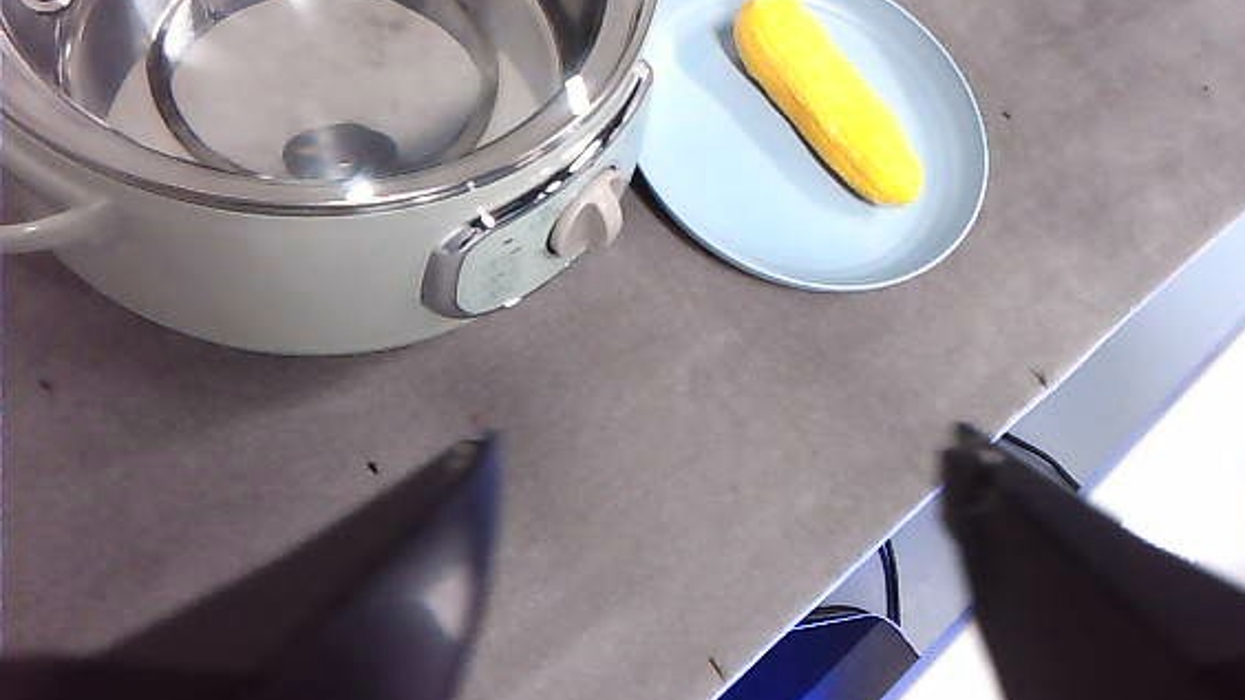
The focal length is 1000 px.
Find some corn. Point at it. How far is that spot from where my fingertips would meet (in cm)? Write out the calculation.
Where the fingertips would meet: at (721, 459), depth ~ 13.3 cm
Corn: at (802, 69), depth ~ 50.8 cm
Ahead = object depth - fingertip depth = 50.8 - 13.3 = 37.5 cm
Right of the fingertips ~ 4.1 cm
Down from the fingertips ~ -12.2 cm
Distance = sqrt(ahead**2 + right**2 + down**2) = sqrt(37.5**2 + 4.1**2 + (-12.2)**2) = 39.6 cm
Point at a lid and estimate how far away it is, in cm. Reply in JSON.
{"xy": [217, 45], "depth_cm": 42.8}
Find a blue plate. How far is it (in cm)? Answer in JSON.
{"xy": [733, 173], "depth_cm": 50.4}
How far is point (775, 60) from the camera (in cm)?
50.9
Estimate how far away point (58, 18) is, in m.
0.357
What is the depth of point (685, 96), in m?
0.515
